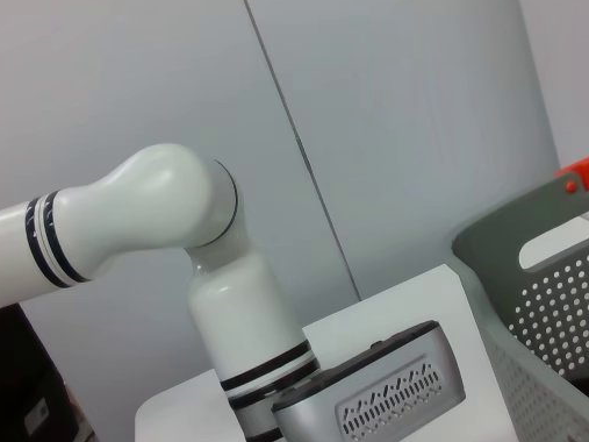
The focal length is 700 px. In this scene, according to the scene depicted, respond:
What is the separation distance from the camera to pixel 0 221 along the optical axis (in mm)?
422

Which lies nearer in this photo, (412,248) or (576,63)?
(576,63)

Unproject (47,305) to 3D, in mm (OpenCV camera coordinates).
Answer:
(-306, 104, 869)

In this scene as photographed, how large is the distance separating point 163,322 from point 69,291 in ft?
0.402

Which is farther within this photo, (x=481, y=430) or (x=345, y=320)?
(x=345, y=320)

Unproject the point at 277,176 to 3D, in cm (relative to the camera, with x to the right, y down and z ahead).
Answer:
(-2.1, -5.4, 85.0)

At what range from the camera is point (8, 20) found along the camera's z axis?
2.453ft

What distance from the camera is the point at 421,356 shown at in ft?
1.296

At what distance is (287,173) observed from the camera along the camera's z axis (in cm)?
85.2

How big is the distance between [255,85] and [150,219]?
0.439 m

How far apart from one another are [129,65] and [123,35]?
0.107ft

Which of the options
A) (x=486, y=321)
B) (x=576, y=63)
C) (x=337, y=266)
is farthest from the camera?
(x=337, y=266)

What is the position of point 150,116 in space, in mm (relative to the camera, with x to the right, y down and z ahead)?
(-165, -119, 803)

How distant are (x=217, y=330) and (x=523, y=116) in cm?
58.6

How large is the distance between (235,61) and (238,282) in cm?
42.7

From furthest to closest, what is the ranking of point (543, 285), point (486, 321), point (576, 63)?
point (576, 63) > point (543, 285) > point (486, 321)

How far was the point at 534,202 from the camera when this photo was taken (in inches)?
21.36

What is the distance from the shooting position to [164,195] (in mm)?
394

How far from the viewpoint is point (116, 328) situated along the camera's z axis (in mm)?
893

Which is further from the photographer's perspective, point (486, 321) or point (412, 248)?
point (412, 248)

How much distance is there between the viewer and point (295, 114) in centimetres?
82.6

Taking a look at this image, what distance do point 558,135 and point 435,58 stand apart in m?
0.179

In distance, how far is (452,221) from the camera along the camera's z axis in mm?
910
